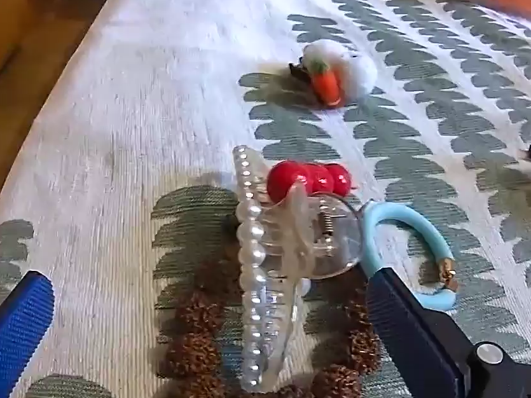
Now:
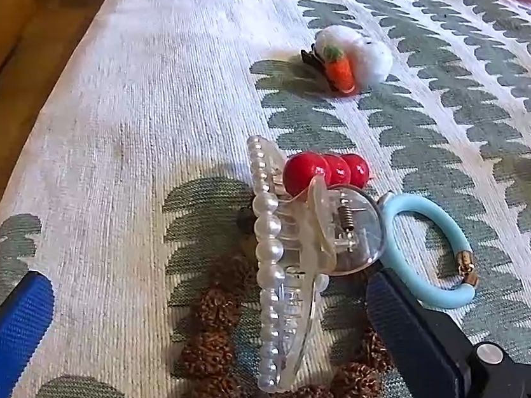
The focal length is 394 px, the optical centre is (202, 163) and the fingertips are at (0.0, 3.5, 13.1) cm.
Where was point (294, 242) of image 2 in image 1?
[276, 247]
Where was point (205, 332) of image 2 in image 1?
[189, 332]
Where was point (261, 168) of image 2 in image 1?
[245, 177]
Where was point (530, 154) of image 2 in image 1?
[514, 164]
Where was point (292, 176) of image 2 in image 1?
[275, 184]
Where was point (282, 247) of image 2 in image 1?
[265, 251]
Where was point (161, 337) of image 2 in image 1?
[147, 338]
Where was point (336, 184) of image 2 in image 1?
[317, 192]
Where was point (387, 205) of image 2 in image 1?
[369, 213]
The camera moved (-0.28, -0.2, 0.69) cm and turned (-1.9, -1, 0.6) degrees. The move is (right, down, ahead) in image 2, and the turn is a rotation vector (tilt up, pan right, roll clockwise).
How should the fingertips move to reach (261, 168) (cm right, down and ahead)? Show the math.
Same point in image 1: (245, 177)
Lens distortion: small
Corrected for the turn = (245, 177) rotated by (1.9, 1, -0.6) degrees = (252, 163)
Disparity in x = 252 - 261 = -9 px, too small to triangulate
Estimated depth ≈ 16.0 cm
Right of the camera = (x - centre x) × depth / focal length = (261 - 202) × 16.0 / 394 = 2.4 cm
Down from the camera = (y - centre y) × depth / focal length = (168 - 163) × 16.0 / 394 = 0.2 cm
Offset = (right, down, depth) - fingertips = (2.4, 0.2, 16.0) - (0.0, 3.5, 13.1) = (2.4, -3.3, 2.9) cm
Between the fingers? no
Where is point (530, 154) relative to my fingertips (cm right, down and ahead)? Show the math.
Same point in image 1: (514, 164)
Lens distortion: too large to triangulate
Estimated depth ≈ 18.4 cm
Right of the camera ≈ 20.7 cm
Down from the camera ≈ -0.5 cm
Offset = (right, down, depth) - fingertips = (20.7, -0.5, 18.4) - (0.0, 3.5, 13.1) = (20.7, -4.0, 5.3) cm
Between the fingers? no
